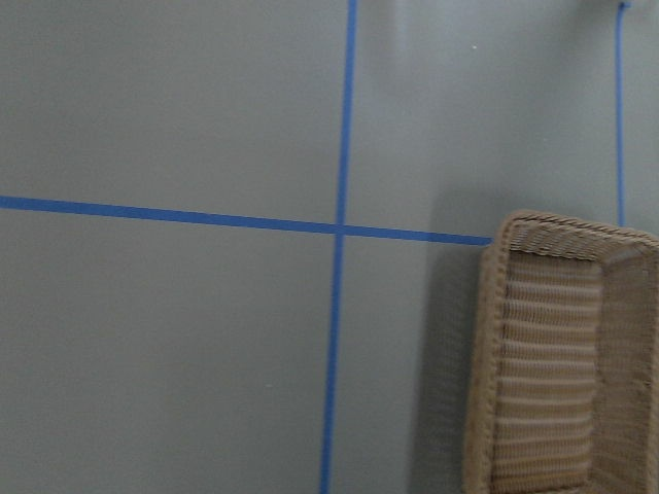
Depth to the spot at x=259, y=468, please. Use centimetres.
45.1 centimetres, roughly.
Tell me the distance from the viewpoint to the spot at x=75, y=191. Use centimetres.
About 41.3 centimetres.
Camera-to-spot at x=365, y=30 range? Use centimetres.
Roughly 52.0 centimetres from the viewpoint.
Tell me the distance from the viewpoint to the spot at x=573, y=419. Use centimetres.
Around 56.7 centimetres.
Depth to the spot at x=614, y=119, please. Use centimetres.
63.7 centimetres.
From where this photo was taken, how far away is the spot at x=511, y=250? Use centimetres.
That's 55.5 centimetres.
